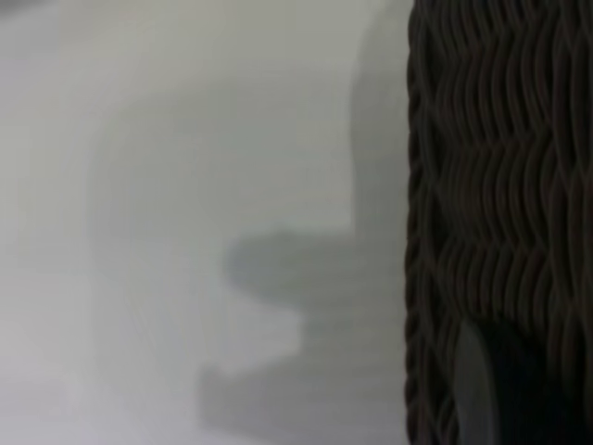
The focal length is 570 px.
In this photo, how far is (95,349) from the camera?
277mm

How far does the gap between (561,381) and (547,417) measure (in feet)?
0.048

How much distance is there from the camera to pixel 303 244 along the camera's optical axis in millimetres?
279

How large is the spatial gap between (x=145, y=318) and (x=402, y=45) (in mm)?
187

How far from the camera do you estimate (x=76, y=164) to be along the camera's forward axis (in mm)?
289

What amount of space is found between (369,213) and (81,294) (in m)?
0.147

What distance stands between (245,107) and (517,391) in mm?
222

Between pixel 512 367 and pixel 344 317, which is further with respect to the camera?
pixel 344 317

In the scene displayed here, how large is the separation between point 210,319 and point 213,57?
0.436 ft

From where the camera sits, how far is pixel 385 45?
0.289m

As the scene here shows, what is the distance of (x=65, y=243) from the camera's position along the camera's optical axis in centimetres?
28.4

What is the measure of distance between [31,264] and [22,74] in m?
0.099

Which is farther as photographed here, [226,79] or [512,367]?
[226,79]

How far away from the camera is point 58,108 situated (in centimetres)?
29.3

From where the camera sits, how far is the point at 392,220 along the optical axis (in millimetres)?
279

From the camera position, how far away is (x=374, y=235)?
0.278m

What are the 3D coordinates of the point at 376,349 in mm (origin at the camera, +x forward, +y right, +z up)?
(271, 35, -57)

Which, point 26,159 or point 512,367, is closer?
point 512,367

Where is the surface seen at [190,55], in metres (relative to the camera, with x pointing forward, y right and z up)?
(0.293, -0.058, 0.090)

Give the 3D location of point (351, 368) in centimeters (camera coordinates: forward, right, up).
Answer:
(27.1, 2.3, -6.6)

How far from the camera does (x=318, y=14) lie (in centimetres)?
29.3
